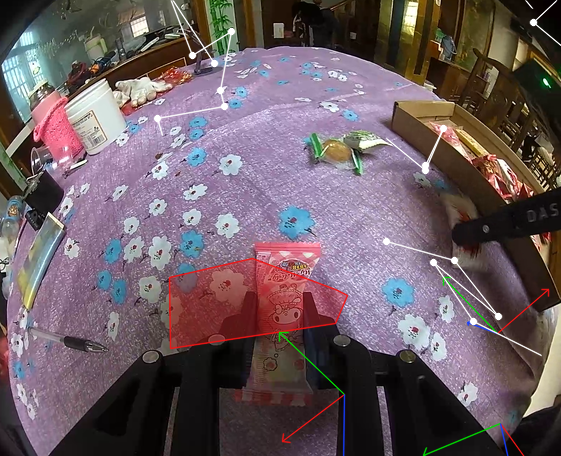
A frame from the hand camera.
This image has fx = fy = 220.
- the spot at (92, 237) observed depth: 6 in
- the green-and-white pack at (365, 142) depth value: 7 in
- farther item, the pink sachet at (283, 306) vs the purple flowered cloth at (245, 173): the purple flowered cloth
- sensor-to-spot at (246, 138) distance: 8 in
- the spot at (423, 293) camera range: 5 in
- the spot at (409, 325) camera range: 4 in
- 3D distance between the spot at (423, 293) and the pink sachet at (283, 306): 4 in
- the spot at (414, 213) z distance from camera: 6 in
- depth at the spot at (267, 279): 5 in
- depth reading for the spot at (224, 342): 3 in
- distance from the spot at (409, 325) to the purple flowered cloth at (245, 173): 7 in
